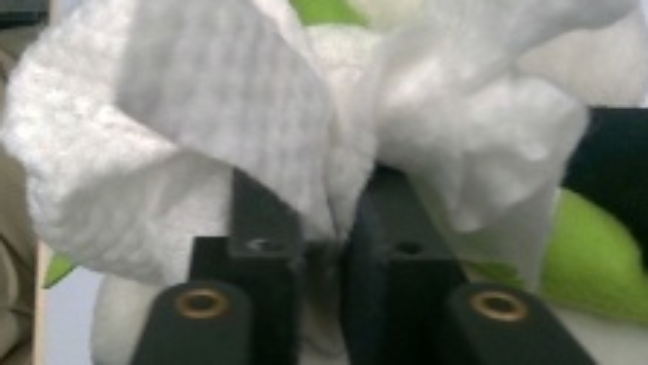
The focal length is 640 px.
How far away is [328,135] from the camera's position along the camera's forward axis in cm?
9.4

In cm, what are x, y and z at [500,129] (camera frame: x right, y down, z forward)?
(2.4, -0.7, 9.0)

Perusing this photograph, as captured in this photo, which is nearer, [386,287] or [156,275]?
[386,287]

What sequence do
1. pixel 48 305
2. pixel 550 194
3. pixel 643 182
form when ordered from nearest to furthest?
pixel 550 194
pixel 643 182
pixel 48 305

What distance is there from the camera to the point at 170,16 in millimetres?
85

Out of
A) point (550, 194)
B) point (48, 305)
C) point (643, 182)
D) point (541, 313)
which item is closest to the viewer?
point (541, 313)

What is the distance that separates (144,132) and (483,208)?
5.0 cm

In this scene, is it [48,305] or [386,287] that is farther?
[48,305]

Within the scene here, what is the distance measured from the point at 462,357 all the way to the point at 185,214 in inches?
1.82

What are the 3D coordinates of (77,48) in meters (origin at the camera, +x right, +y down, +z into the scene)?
(-0.037, -0.020, 0.091)

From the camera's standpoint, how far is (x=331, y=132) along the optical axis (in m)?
0.094

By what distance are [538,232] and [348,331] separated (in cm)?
3.0

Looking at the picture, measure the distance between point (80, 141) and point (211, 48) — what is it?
23 millimetres

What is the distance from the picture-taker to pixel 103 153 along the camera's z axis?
0.287 ft

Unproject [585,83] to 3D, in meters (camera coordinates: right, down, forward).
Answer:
(0.047, -0.018, 0.121)

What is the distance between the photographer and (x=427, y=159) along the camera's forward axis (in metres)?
0.093

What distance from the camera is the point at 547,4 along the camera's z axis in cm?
9.0

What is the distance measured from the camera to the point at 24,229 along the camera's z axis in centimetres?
33.3

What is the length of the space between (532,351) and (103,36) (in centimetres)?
7.1

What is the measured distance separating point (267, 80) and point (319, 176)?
16 mm

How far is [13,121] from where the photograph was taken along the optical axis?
0.089 meters

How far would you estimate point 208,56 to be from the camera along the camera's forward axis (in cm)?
8.6
